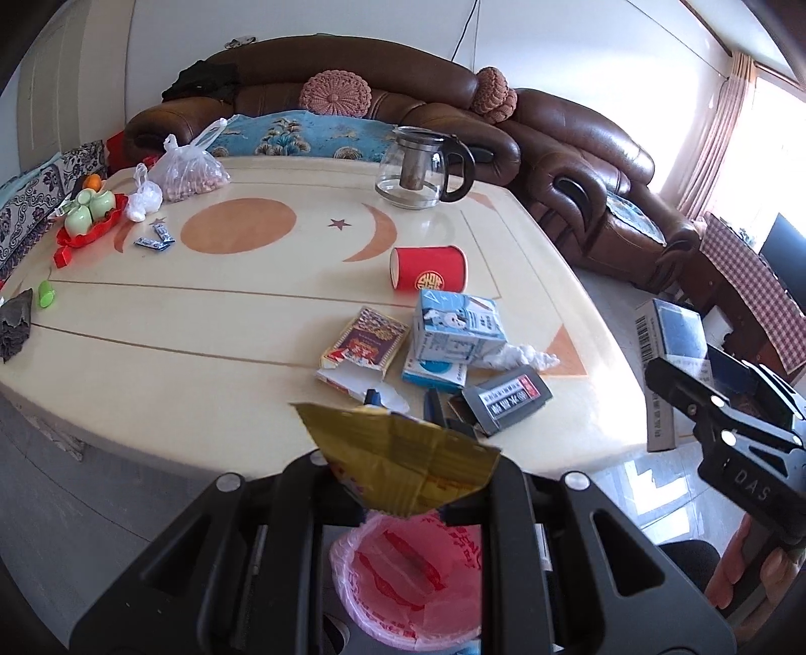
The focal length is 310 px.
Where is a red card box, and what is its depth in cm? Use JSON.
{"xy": [365, 345], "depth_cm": 29.9}
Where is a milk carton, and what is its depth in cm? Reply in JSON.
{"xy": [456, 328], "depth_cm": 27.7}
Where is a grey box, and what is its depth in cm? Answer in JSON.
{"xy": [507, 398], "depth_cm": 28.1}
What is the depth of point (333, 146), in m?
1.024
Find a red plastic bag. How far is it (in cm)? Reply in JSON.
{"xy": [408, 580], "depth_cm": 48.1}
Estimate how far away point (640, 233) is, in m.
1.268
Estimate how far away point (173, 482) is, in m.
0.193
